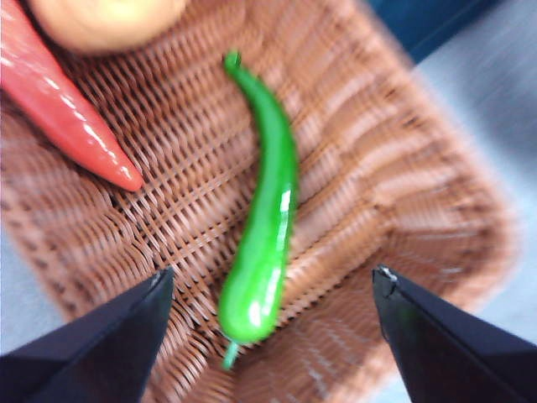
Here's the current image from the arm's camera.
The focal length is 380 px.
[request] Operator check: the wicker basket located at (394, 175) left or right of TCP?
[reply] Right
[request] How far should the hand move laterally to line up with the pepper?
[reply] Left: 0.3 inches
[request] How far forward of the tool tip is the wicker basket, along the tool axis?
[reply] 3.7 inches
[request] Along the approach vector, what's the offset from the TCP to the pepper?
[reply] 2.8 inches
